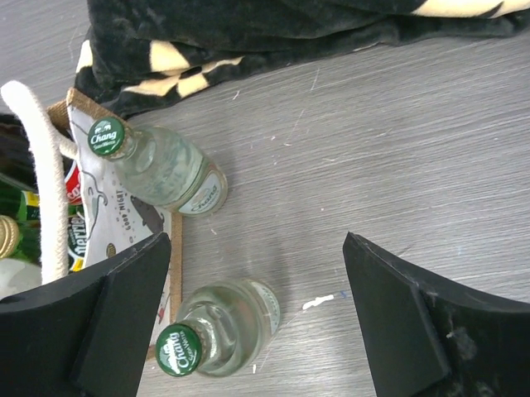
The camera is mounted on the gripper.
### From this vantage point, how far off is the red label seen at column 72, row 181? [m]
0.24 m

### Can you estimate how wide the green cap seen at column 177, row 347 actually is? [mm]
25 mm

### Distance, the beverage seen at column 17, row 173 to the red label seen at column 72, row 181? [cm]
3 cm

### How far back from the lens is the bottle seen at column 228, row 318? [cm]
20 cm

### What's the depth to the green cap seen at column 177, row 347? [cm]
17 cm

